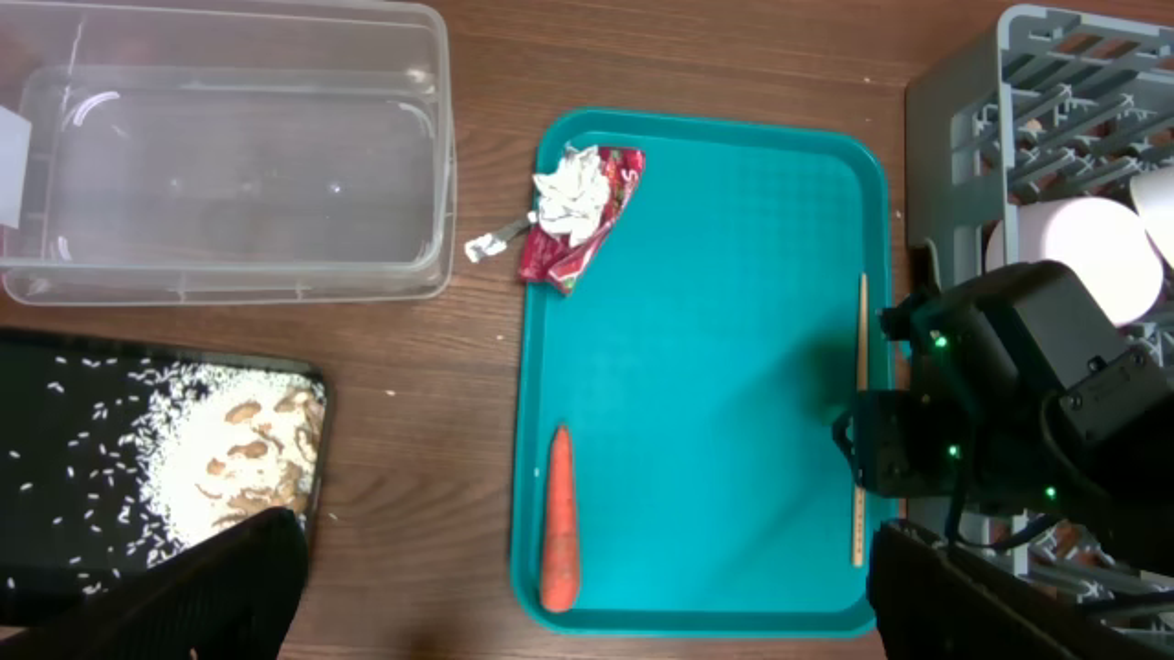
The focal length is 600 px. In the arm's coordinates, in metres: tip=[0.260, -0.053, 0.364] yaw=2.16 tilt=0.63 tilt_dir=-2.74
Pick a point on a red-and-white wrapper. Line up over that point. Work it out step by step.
Red-and-white wrapper: pixel (556, 263)
Where the gripper would land: (521, 455)
Gap right in the picture ≈ 0.023 m
Gap up in the picture ≈ 0.146 m
Picture right, in the arm's axes = (cos(yaw), sin(yaw)) = (cos(2.16), sin(2.16)) = (-0.556, 0.831)
Picture up, in the arm's axes = (-sin(yaw), cos(yaw)) = (-0.831, -0.556)
Move = gap right · picture right + gap up · picture up = 0.023 · (-0.556, 0.831) + 0.146 · (-0.831, -0.556) = (-0.134, -0.062) m
Target = tip + move = (0.260, -0.053) + (-0.134, -0.062) = (0.126, -0.115) m
Distance to move = √((-0.134)² + (-0.062)²) = 0.148 m
Lined up to begin with (within 0.02 m)? 0.148 ≥ 0.02, so no
